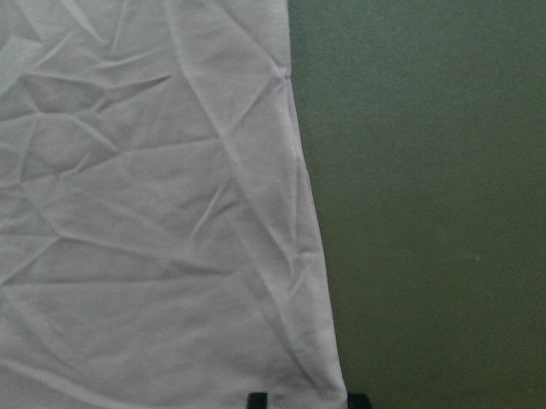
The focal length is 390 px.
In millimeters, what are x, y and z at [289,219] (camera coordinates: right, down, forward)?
(6, 6, 152)

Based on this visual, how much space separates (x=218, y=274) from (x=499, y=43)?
0.139m

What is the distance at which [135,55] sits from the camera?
15.7 cm

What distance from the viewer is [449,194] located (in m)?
0.149

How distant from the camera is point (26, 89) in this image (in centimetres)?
15.9

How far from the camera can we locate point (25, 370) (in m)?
0.157

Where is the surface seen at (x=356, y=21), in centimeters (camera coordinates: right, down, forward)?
(3.2, -7.0, 15.2)

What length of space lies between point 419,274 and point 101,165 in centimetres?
13.1

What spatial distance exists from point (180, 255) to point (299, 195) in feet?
0.170

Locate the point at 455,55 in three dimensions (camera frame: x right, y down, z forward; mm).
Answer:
(69, -56, 150)

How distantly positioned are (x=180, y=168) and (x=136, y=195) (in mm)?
21

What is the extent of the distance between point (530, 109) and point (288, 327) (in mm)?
123

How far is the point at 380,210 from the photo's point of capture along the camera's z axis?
0.492 feet

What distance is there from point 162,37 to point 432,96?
0.107 metres

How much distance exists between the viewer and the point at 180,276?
6.07 inches

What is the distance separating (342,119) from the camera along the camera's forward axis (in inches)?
5.97

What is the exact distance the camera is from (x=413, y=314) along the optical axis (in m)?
0.148

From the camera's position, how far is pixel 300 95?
153 millimetres
